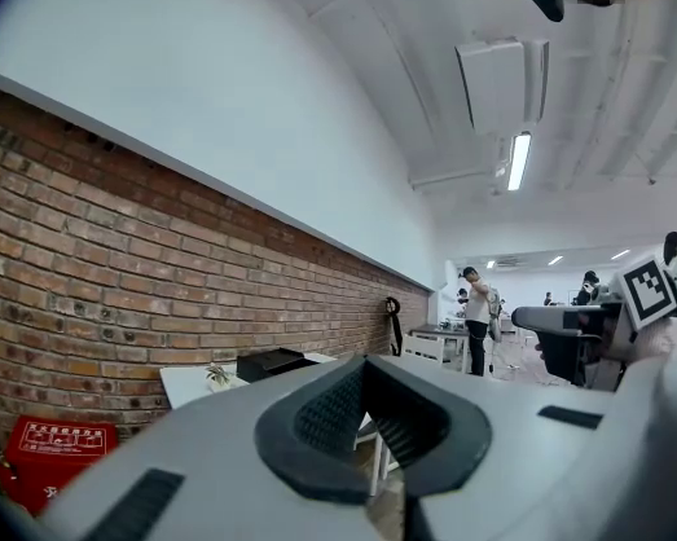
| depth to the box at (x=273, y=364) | 668 millimeters. |
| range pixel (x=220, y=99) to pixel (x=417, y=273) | 2577 millimeters. |
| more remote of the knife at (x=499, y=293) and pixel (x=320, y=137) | Can't see any knife. |
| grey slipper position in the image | Not in frame. |
